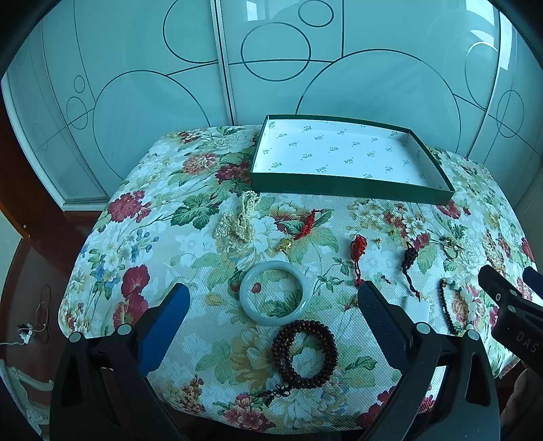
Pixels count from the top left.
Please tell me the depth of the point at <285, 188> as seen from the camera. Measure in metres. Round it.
That's 0.28 metres.
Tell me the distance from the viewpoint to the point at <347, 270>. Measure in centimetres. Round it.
About 21 centimetres.
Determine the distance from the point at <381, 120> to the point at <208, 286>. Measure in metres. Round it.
Best guess: 0.51 metres.
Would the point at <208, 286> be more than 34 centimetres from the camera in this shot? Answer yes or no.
No
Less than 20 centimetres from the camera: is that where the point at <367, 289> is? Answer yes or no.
Yes
